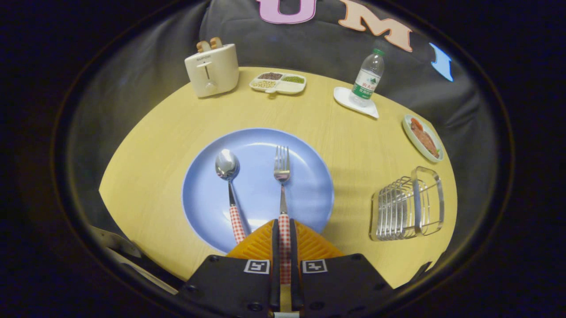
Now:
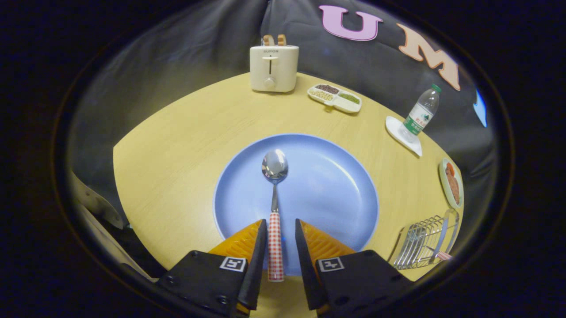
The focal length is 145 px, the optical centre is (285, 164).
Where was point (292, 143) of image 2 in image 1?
[239, 139]
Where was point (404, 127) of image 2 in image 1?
[353, 94]
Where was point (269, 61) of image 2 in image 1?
[205, 67]
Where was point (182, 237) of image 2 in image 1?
[177, 247]
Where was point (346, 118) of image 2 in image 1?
[291, 100]
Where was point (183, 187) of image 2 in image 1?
[162, 204]
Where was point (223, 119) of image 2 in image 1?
[177, 132]
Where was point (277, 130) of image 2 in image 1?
[225, 129]
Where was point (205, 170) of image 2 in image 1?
[174, 184]
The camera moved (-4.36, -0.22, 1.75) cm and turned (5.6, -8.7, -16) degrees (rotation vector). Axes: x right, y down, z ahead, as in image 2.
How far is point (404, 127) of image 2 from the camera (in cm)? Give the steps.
Match in image 1: (353, 94)
Lens distortion: too large to triangulate
Depth by eye ~ 29.9 cm
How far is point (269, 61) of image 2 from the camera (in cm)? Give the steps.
Match in image 1: (205, 67)
Lens distortion: too large to triangulate
Depth by eye ~ 27.2 cm
